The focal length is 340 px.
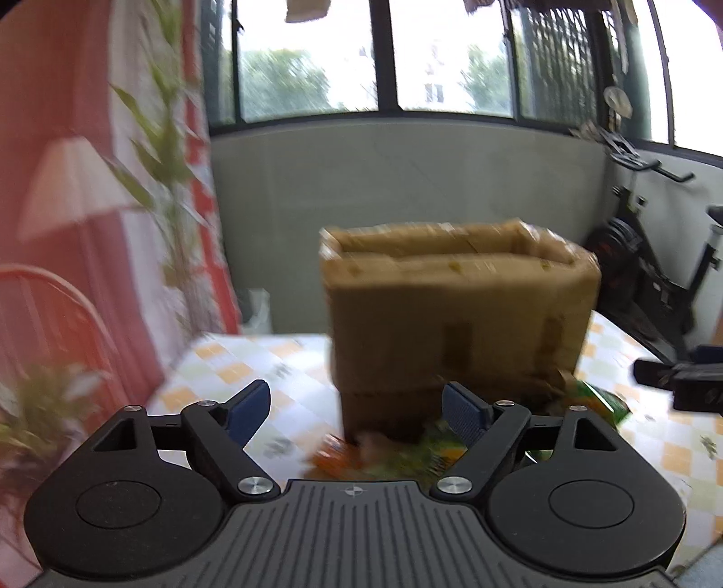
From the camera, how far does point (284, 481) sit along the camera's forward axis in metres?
0.342

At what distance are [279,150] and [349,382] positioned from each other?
1.340 m

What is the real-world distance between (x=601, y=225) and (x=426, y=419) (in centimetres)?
169.9

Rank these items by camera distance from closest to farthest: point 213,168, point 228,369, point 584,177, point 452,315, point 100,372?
point 452,315 < point 100,372 < point 228,369 < point 213,168 < point 584,177

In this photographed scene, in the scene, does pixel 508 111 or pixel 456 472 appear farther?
pixel 508 111

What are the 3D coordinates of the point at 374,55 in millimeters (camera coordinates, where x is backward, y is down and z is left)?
(-1339, -1245, -102)

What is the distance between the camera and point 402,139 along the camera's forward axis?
1402 mm

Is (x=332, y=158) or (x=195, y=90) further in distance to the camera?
(x=332, y=158)

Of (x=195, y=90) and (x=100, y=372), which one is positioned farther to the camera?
(x=195, y=90)

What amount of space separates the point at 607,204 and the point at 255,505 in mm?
2211

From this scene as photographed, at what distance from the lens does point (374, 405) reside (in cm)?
34.5

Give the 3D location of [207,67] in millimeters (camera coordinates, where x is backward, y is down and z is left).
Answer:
(-1305, -1241, 763)

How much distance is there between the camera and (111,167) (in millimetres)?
407

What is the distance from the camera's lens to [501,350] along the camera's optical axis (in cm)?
31.6

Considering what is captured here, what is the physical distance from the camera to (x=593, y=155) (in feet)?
4.763

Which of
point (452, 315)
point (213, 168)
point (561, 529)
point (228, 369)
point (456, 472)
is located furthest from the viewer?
point (213, 168)

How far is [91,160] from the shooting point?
14.02 inches

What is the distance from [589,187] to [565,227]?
300mm

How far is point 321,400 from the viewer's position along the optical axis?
0.479m

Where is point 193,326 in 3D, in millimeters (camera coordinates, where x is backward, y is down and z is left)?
(-707, 45, 366)

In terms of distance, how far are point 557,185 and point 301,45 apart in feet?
5.025

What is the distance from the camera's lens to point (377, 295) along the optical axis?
294 mm

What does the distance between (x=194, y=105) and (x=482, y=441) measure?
89.0 centimetres
